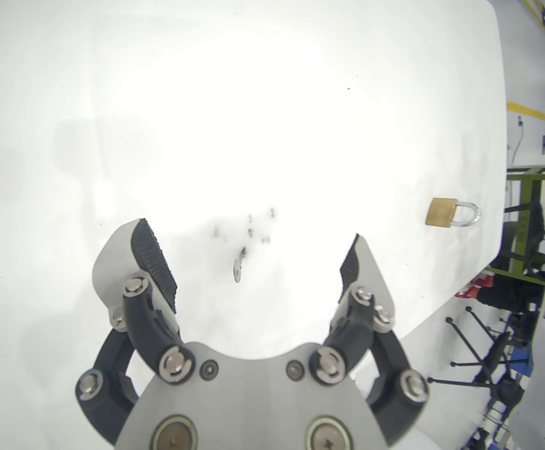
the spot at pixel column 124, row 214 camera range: 0.149 metres.
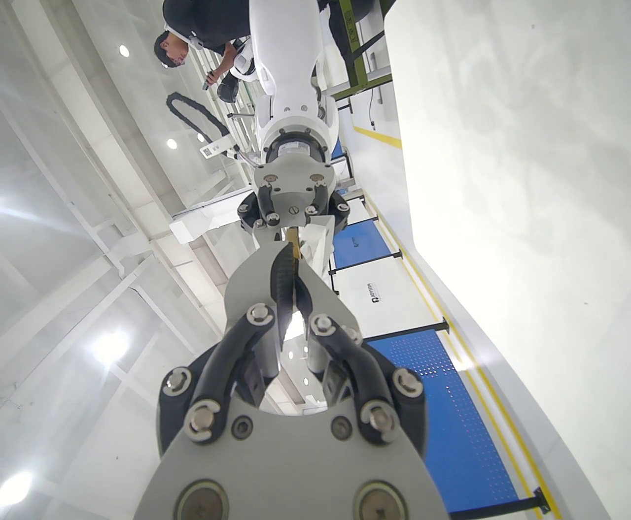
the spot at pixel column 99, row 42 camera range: 3.312 metres.
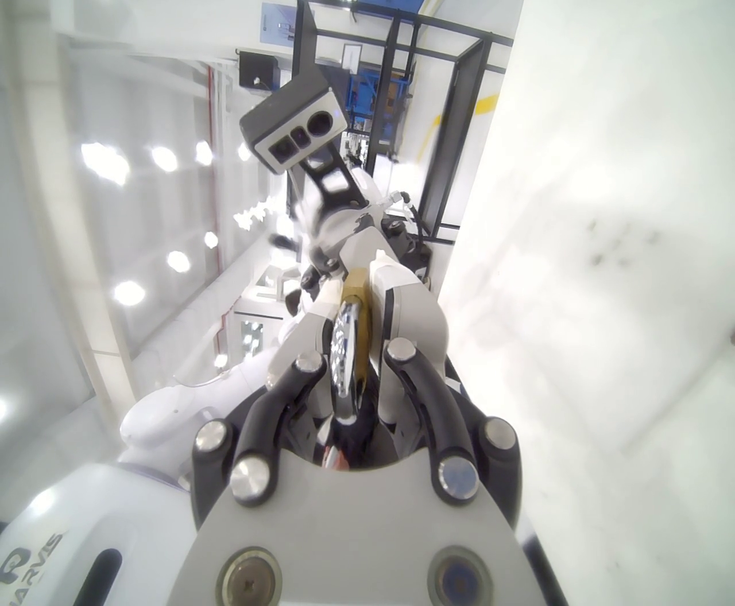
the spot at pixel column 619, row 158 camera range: 0.213 metres.
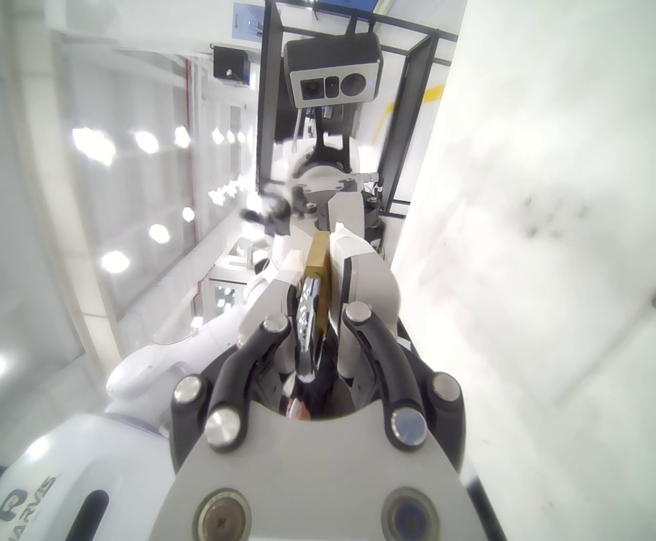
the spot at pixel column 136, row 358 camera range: 0.439 metres.
